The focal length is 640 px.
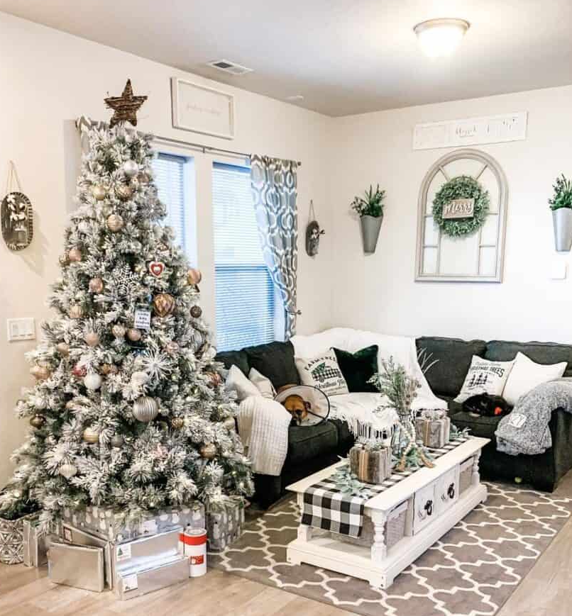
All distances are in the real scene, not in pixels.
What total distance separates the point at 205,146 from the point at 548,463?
309 centimetres

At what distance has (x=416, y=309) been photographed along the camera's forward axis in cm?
550

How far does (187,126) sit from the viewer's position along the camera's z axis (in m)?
4.30

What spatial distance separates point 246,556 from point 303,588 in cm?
42

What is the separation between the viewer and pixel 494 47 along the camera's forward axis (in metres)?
3.78

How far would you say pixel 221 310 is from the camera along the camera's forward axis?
4.81 m

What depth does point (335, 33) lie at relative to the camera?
3537mm

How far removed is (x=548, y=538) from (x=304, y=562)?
1351 mm

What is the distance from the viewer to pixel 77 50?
11.9 feet

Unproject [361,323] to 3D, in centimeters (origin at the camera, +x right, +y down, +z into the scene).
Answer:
(69, 14, 580)

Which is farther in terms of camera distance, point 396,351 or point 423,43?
point 396,351

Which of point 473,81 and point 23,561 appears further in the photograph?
point 473,81

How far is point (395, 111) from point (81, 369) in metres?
3.69

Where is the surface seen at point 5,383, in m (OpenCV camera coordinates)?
(-1.49, 0.40, 3.36)

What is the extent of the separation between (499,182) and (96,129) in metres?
3.12

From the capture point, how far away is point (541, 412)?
13.0 feet

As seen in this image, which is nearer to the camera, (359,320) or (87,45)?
(87,45)

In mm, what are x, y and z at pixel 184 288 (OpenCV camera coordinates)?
(-507, -99, 3194)

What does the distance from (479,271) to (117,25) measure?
10.6 ft

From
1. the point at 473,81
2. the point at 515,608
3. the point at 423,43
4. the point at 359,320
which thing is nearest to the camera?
the point at 515,608

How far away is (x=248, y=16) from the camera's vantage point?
3283mm

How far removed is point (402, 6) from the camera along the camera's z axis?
10.3 ft

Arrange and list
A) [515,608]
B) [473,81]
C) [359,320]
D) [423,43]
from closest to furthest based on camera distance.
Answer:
[515,608] < [423,43] < [473,81] < [359,320]
